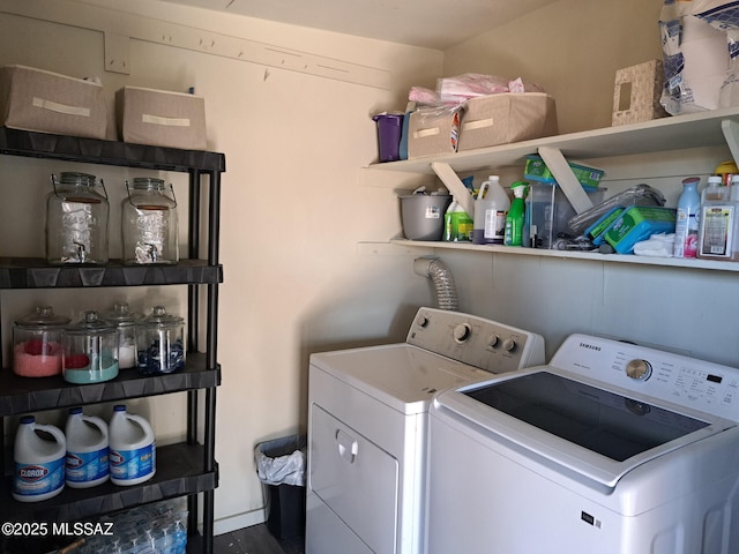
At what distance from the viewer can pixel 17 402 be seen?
147cm

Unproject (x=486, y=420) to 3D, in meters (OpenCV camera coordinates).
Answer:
(0.29, 0.35, 1.28)

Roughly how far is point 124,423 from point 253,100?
132cm

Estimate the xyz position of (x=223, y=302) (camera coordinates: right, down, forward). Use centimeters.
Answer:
(-60, 11, 215)

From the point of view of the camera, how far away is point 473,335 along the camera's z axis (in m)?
2.00

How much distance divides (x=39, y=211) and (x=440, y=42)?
1.82m

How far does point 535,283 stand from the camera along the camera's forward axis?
2086mm

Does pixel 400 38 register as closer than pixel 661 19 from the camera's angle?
No

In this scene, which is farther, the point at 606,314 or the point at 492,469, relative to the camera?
the point at 606,314

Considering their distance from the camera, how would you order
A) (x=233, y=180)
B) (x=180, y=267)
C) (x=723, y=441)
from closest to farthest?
(x=723, y=441) < (x=180, y=267) < (x=233, y=180)

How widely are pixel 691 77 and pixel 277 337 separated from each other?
1743mm

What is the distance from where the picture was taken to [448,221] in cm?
222

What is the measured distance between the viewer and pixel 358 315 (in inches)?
98.3

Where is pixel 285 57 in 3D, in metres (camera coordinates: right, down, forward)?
(-0.35, -0.92, 2.18)

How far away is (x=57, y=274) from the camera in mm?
1479

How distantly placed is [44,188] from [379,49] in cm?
151

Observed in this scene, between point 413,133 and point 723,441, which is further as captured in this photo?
point 413,133

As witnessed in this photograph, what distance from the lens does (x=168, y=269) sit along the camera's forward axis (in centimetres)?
164

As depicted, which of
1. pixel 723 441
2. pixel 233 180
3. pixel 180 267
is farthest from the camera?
pixel 233 180

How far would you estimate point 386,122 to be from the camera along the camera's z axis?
7.65 ft

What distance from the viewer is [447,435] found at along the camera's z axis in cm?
139

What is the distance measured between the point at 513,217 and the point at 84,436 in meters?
1.65

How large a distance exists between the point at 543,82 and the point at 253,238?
1328 millimetres
